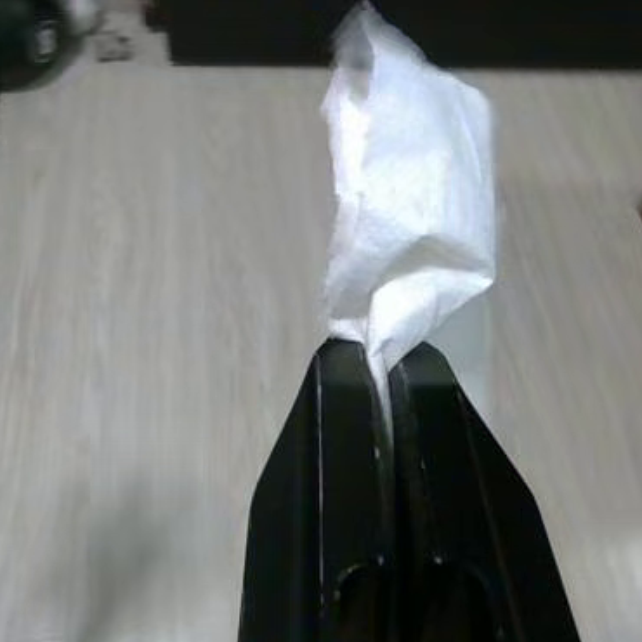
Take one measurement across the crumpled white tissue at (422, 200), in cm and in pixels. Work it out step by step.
Physical size ≈ 2.4 cm
Endpoints: (338, 201), (496, 200)
Size in pixels = √((496 − 338)² + (201 − 200)²) = 158 px
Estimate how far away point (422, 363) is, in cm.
9.0
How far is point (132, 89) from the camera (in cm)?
96.7
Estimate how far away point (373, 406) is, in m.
0.082
